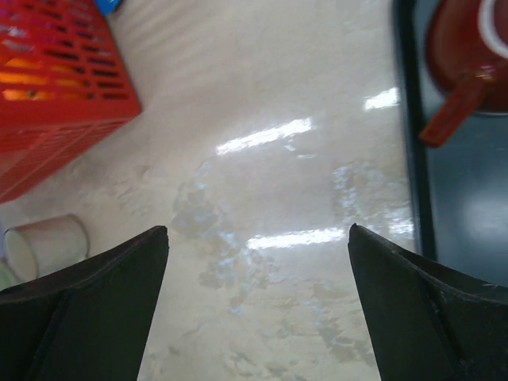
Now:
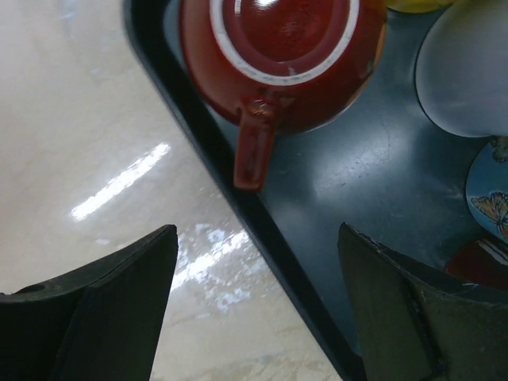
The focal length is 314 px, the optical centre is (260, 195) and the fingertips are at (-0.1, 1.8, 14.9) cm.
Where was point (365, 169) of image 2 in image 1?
out of view
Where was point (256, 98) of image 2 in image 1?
[485, 66]
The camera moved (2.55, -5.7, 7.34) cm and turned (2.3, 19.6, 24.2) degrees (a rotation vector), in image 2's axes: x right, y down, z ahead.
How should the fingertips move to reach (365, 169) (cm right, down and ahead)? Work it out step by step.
In image 1: out of view, so can't triangulate
Depth by eye ≈ 21.6 cm
Right of the camera = (x - centre x) * depth / focal length = (365 - 260) * 21.6 / 314 = 7.2 cm
Down from the camera = (y - centre y) * depth / focal length = (169 - 195) * 21.6 / 314 = -1.8 cm
Offset = (right, down, depth) - fingertips = (7.2, -1.8, 21.6) - (-0.1, 1.8, 14.9) = (7.3, -3.6, 6.7) cm
Would the fingertips close on that exact spot? no
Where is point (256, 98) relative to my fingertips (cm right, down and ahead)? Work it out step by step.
In image 1: (485, 66)
Lens distortion: small
Without the rotation = (485, 66) rotated by (-2.3, -19.6, -24.2) degrees = (295, 47)
Disparity in y = 47 - 98 = -51 px
Pixels from centre = 47 - 195 = -148 px
Depth = (focal length * move down - pixels from centre * move ahead) / disparity = (314 * (-5.7) - (-148) * 7.34) / (-51) = (-1789.8 - (-1086.32)) / (-51) = -703.48 / (-51) = 13.8 cm
Right of the camera = (x - centre x) * depth / focal length = (256 - 260) * 13.8 / 314 = -0.2 cm
Down from the camera = (y - centre y) * depth / focal length = (98 - 195) * 13.8 / 314 = -4.3 cm
Offset = (right, down, depth) - fingertips = (-0.2, -4.3, 13.8) - (-0.1, 1.8, 14.9) = (-0.1, -6.1, -1.1) cm
Would the fingertips close on that exact spot? no
